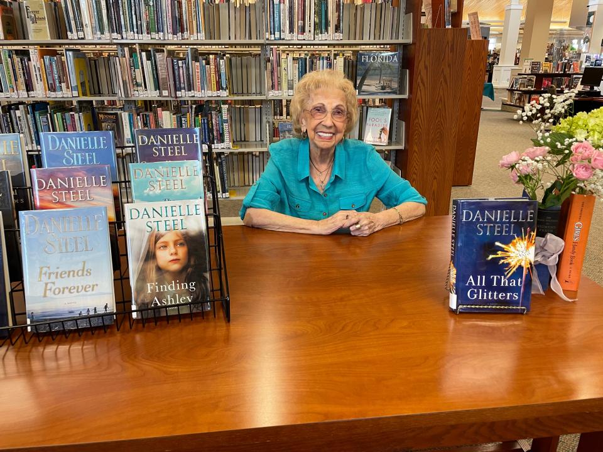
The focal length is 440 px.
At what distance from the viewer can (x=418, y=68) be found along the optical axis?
355 cm

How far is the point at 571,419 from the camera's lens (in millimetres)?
743

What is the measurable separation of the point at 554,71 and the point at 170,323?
13369 mm

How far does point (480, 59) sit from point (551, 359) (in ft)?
15.0

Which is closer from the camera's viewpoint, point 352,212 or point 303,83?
point 352,212

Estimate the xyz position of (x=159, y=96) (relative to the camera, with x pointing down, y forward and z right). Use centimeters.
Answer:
(-106, 361, -116)

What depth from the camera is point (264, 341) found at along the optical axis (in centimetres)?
86

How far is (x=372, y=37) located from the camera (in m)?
3.66

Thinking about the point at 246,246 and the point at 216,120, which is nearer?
the point at 246,246

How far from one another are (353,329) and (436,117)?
3173 millimetres

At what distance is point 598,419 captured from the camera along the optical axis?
752 mm

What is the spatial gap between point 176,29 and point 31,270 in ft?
10.2

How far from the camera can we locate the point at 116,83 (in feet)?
11.8

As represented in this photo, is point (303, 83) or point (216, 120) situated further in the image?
point (216, 120)

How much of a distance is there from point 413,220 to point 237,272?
29.8 inches

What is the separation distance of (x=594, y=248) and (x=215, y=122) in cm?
327

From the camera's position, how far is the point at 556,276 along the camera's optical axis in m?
1.07

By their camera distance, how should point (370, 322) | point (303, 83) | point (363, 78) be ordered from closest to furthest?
point (370, 322) → point (303, 83) → point (363, 78)

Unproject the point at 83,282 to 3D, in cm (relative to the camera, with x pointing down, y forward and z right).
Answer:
(11, 86, -42)

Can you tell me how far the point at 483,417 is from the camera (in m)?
0.70

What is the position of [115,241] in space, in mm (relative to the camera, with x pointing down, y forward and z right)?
(34, 970, -406)

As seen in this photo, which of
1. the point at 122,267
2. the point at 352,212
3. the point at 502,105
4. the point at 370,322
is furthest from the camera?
the point at 502,105

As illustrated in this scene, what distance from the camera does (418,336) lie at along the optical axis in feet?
2.89
